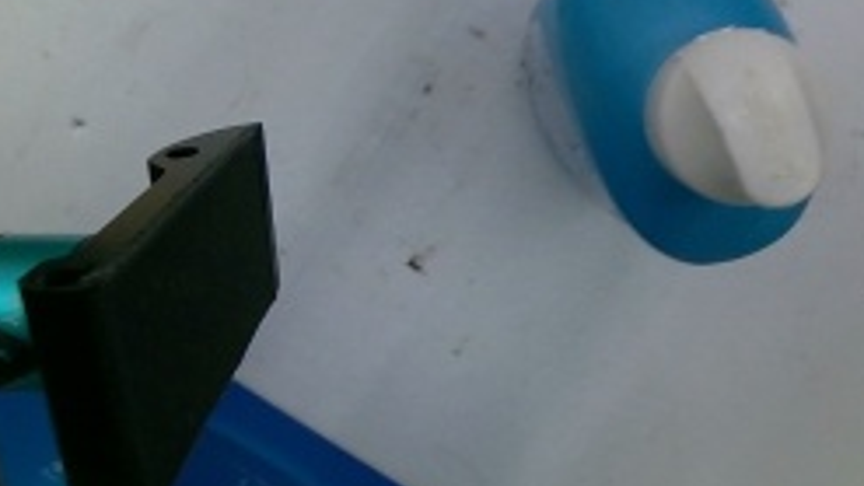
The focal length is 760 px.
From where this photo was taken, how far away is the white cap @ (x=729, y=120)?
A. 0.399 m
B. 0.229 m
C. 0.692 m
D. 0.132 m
D.
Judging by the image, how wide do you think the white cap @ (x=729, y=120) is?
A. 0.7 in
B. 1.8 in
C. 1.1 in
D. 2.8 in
C.
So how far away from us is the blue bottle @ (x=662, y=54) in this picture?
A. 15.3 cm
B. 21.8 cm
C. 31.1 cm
A.
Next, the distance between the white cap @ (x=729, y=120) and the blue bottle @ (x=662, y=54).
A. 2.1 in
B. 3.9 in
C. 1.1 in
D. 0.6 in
C.
